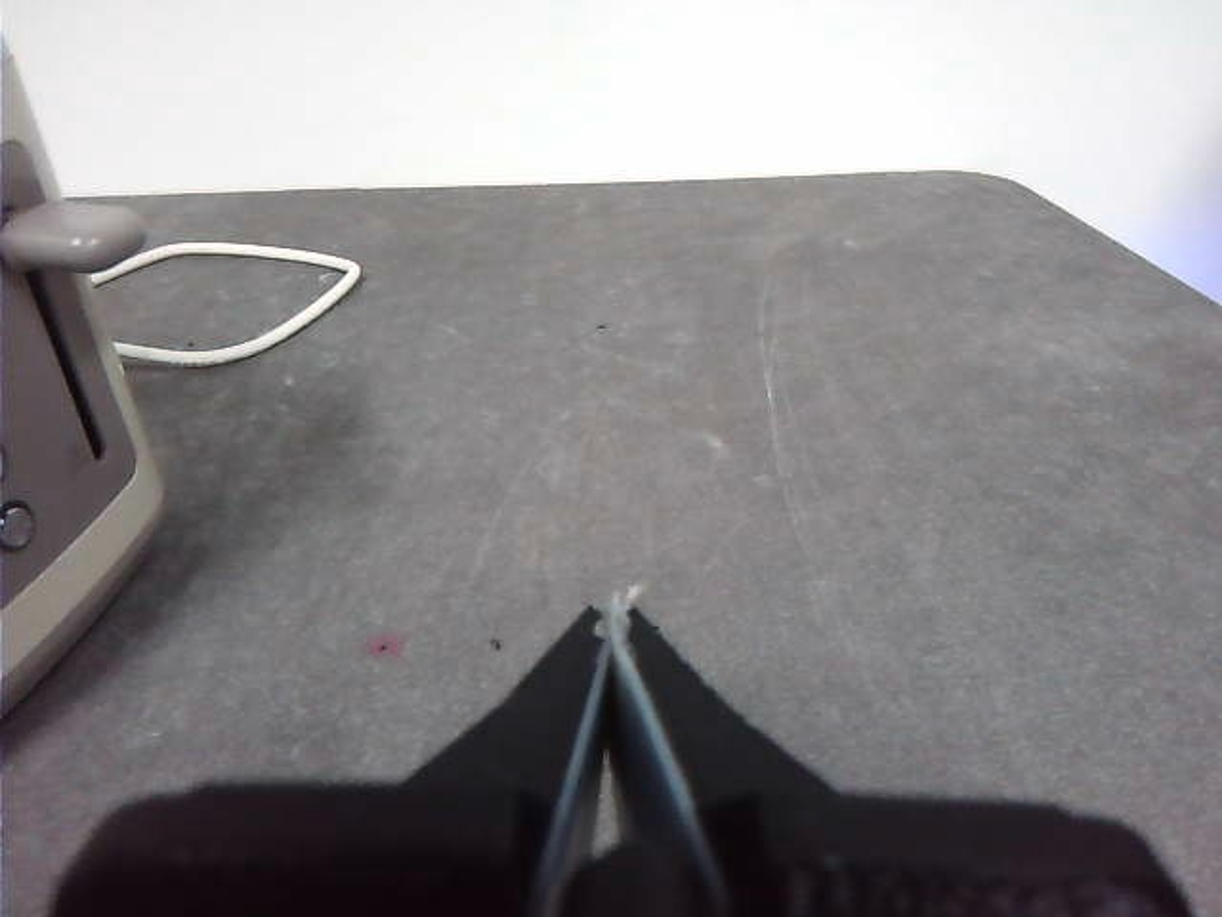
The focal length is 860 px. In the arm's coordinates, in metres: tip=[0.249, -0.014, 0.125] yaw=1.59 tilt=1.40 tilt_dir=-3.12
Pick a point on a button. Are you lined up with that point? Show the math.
Button: at (14, 516)
Spot straight below the gripper: below the picture
Gap right in the picture ≈ -0.169 m
Gap up in the picture ≈ 0.095 m
Picture right, in the arm's axes = (cos(yaw), sin(yaw)) = (cos(1.59), sin(1.59)) = (-0.019, 1.000)
Picture up, in the arm's axes = (-sin(yaw), cos(yaw)) = (-1.000, -0.019)
Move = gap right · picture right + gap up · picture up = -0.169 · (-0.019, 1.000) + 0.095 · (-1.000, -0.019) = (-0.092, -0.171) m
New position = tip + move = (0.249, -0.014) + (-0.092, -0.171) = (0.157, -0.185) m
Length of the move = √((-0.092)² + (-0.171)²) = 0.194 m
Lined up (within 0.02 m)? 0.194 ≥ 0.02, so no
